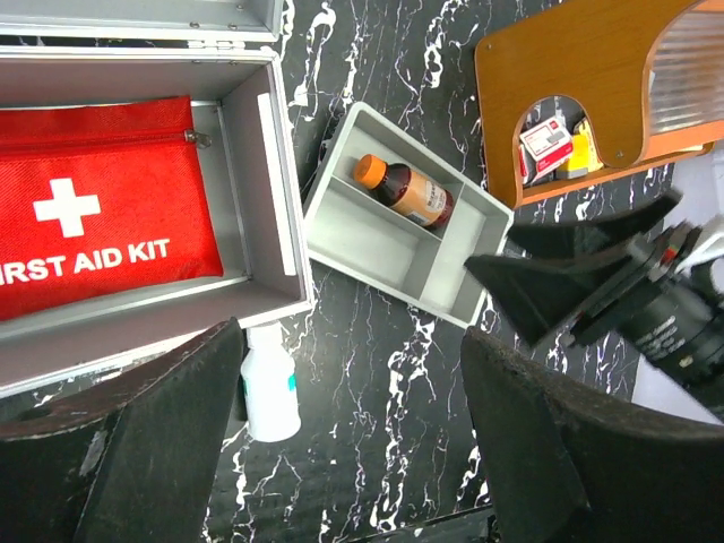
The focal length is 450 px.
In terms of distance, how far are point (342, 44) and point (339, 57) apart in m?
0.012

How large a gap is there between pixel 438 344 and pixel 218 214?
0.288 meters

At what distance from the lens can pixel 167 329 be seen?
0.267 metres

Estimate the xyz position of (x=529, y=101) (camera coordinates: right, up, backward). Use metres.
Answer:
(0.177, 0.174, -0.443)

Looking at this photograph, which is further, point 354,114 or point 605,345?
point 605,345

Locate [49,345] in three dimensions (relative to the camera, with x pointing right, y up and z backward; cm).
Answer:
(-18.7, -4.4, -27.0)

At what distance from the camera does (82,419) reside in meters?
0.068

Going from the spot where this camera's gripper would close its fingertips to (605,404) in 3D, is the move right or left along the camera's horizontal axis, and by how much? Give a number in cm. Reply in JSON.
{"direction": "right", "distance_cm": 4.8}

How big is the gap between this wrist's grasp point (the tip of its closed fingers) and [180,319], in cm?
17.7

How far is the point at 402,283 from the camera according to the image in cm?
47.2

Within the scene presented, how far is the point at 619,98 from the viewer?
1.216 feet

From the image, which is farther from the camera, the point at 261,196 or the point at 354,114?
the point at 354,114

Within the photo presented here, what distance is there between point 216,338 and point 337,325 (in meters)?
0.317

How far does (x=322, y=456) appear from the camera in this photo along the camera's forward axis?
17.76 inches

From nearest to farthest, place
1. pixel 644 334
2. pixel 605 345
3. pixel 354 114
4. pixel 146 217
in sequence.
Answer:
pixel 644 334 < pixel 146 217 < pixel 354 114 < pixel 605 345

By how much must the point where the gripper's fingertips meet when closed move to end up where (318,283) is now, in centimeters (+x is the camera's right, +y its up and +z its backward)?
(-3.2, 1.1, -27.4)

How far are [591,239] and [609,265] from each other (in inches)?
3.77

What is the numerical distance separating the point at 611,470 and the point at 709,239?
0.849 feet

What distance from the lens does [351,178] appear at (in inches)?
16.72

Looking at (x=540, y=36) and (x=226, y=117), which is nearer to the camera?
(x=226, y=117)

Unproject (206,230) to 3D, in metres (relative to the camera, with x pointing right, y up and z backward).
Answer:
(-0.110, 0.033, -0.331)

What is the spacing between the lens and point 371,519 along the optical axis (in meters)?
0.496

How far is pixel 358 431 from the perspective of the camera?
1.543ft

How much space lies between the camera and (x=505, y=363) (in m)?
0.104

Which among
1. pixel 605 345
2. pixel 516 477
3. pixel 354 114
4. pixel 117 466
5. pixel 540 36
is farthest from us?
pixel 605 345

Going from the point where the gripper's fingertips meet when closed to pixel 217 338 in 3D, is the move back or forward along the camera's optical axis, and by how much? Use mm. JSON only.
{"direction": "back", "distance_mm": 23}

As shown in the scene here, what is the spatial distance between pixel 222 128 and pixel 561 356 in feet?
1.813
